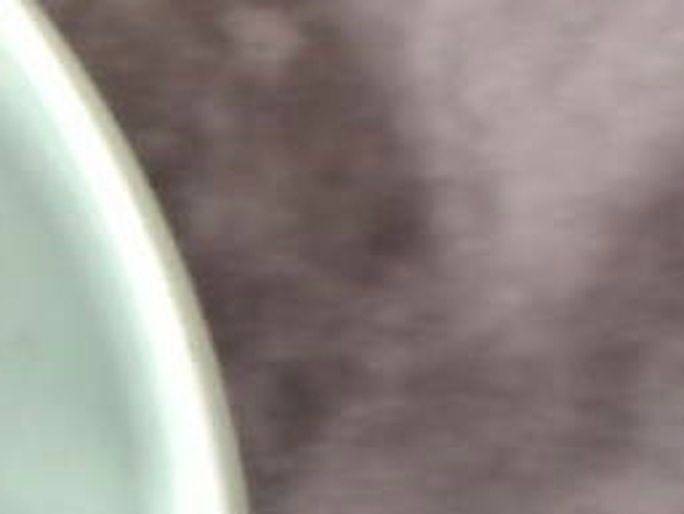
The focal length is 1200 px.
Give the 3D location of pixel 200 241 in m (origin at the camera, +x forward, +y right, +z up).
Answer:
(0.139, -0.016, 0.002)

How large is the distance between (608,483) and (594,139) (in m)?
0.04

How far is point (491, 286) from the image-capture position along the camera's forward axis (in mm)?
128

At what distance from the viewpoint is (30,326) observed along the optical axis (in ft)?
0.46

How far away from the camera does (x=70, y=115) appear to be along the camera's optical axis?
0.12 metres

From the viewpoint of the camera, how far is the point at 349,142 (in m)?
0.13

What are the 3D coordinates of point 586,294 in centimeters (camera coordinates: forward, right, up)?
(12.5, 2.5, -0.4)

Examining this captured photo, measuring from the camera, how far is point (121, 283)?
13.4 cm

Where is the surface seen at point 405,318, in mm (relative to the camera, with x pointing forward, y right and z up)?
(131, 7, -7)

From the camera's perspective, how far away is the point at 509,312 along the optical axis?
128 mm

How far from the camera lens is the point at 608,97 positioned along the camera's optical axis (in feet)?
0.40

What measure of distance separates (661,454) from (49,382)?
0.227 ft

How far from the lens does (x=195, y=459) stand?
0.370 ft

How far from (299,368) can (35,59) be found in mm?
45

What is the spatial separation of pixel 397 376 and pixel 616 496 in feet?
0.08

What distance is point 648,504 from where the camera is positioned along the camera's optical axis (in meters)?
0.12

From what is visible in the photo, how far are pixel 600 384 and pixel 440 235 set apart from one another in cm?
2.2
